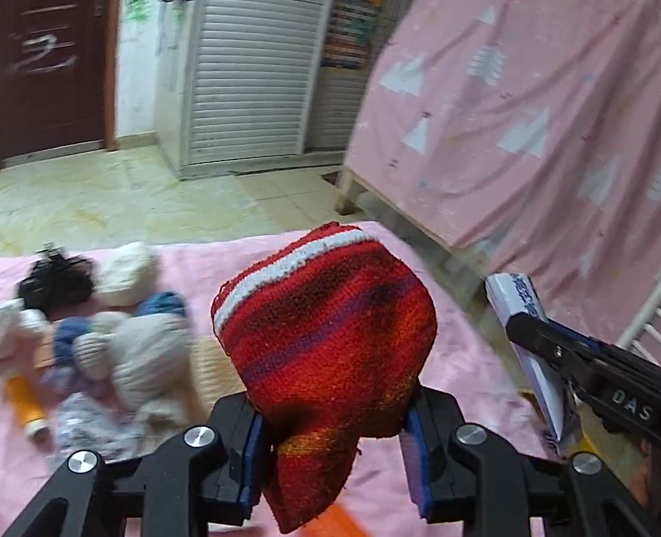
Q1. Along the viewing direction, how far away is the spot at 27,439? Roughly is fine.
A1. Around 17cm.

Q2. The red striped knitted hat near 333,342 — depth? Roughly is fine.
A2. Around 9cm.

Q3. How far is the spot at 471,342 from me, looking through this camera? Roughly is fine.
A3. Around 32cm.

